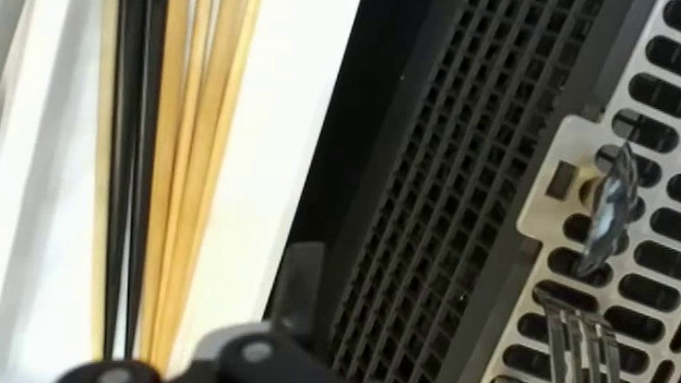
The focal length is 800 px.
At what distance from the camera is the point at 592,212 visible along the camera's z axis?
24.7 centimetres

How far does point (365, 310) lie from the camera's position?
340mm

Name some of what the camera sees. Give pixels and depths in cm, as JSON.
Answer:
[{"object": "shiny metal fork", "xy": [587, 367], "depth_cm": 26.3}]

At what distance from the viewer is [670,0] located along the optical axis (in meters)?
0.23

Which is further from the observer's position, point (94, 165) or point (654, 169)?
point (94, 165)

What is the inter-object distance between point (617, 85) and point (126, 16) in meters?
0.18

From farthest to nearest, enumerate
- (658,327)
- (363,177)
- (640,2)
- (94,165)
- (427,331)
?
(363,177), (94,165), (427,331), (658,327), (640,2)

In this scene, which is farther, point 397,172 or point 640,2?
point 397,172

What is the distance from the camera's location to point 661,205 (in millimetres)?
249

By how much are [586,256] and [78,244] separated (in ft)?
0.66

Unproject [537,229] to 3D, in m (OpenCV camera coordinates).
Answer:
(0.063, 0.012, 0.250)

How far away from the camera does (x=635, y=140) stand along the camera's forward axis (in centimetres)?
24.6

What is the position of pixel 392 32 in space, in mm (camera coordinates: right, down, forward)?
(23, -70, 353)

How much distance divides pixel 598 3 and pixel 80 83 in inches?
7.50

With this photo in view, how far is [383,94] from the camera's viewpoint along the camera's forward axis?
0.36 metres

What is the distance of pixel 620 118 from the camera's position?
246 millimetres

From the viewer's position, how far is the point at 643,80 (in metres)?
0.24

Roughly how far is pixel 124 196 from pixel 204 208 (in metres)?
0.03
